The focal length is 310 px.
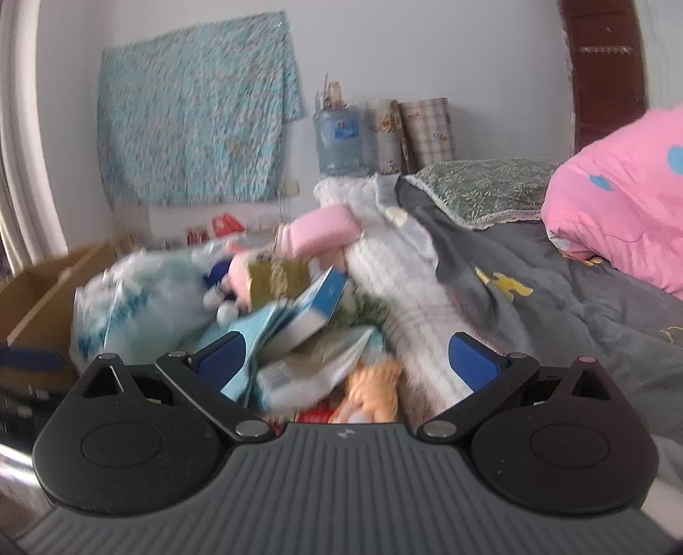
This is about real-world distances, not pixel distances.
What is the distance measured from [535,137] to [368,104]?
54.04 inches

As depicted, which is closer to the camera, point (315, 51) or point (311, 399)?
point (311, 399)

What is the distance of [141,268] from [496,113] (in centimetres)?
228.7

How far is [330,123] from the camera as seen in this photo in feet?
5.32

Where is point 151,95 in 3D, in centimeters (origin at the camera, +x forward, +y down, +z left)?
(150.5, -101.9, 119.3)

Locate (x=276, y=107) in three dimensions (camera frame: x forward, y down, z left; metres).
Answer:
(1.720, -0.918, 0.409)

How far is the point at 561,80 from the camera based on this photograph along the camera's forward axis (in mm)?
1881

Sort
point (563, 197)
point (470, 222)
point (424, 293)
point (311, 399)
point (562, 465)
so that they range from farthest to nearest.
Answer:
point (470, 222) → point (563, 197) → point (424, 293) → point (311, 399) → point (562, 465)

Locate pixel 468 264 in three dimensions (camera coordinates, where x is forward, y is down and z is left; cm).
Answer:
(39.8, 0.4, -16.1)

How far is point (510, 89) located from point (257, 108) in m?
1.76

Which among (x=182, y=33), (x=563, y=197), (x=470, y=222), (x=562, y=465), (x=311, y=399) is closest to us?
(x=562, y=465)

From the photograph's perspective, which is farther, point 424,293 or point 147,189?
point 147,189

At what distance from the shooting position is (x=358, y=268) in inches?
16.62

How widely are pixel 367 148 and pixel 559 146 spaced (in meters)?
1.72

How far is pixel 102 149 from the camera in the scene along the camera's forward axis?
1.53 m

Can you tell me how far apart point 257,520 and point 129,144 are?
2.18 metres

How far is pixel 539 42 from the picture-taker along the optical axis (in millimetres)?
1733

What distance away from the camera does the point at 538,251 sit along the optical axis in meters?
0.42

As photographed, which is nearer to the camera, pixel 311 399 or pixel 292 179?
pixel 311 399

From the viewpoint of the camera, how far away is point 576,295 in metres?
0.31

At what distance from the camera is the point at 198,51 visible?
4.851 ft

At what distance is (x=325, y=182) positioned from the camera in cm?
74.5

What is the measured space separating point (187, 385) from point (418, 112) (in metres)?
1.92
